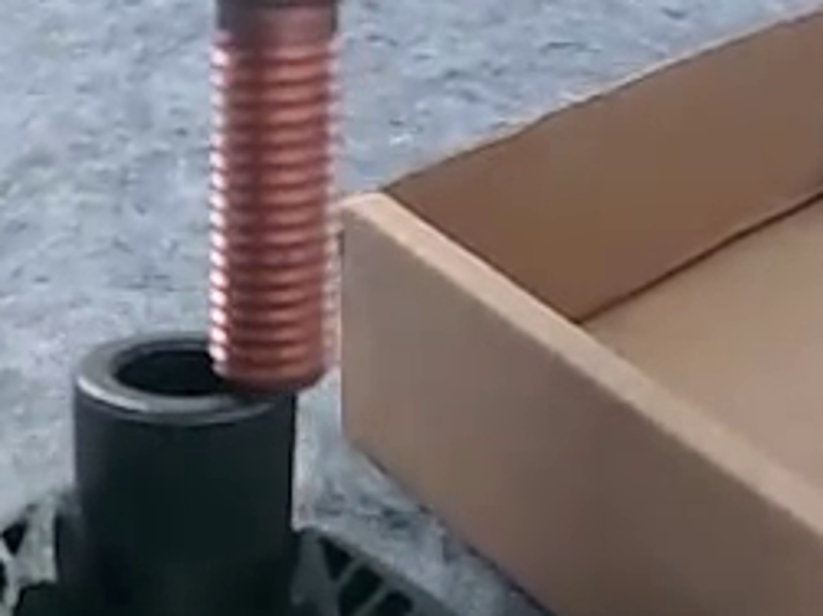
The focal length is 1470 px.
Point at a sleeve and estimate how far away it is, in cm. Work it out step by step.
Location: (181, 480)
Edges: (61, 575), (296, 554)
Size in the image = sqrt((296 - 61)^2 + (575 - 554)^2) = 236 px
True size: about 1.8 cm
Depth = focal length * true size / size in the image = 1470 * 1.8 / 236 = 11.2 cm
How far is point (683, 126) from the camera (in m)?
0.23
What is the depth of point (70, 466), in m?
0.20
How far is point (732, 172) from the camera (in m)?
0.24
